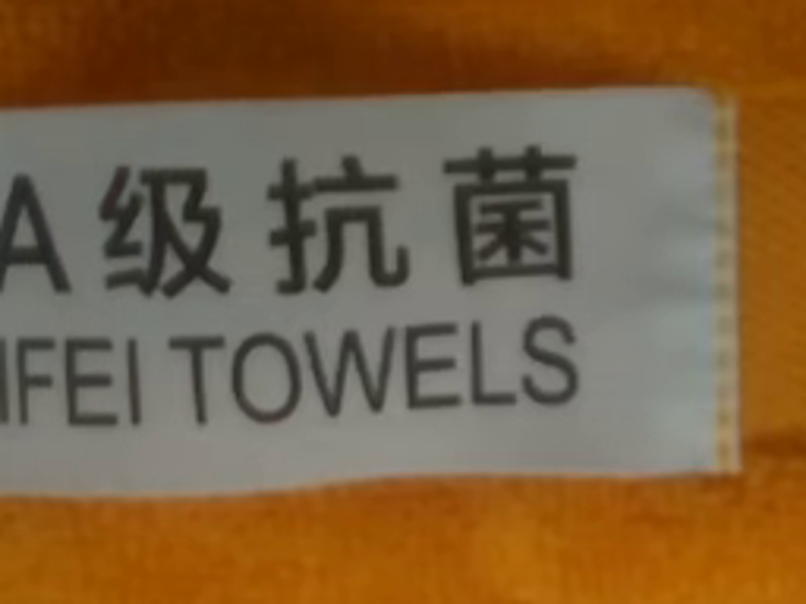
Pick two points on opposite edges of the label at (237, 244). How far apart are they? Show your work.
Real size ≈ 3.0 cm
Edge pixels: (233, 101), (246, 491)
Apparent size = √((246 − 233)² + (491 − 101)²) = 390 px
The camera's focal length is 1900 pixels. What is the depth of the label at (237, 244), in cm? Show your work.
Depth = focal length × real size / apparent size = 1900 × 3.0 / 390 = 14.6 cm
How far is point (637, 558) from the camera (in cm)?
15.3
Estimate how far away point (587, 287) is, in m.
0.148
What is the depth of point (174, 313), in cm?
14.9
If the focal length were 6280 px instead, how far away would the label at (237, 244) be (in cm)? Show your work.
Depth = focal length × real size / apparent size = 6280 × 3.0 / 390 = 48.3 cm
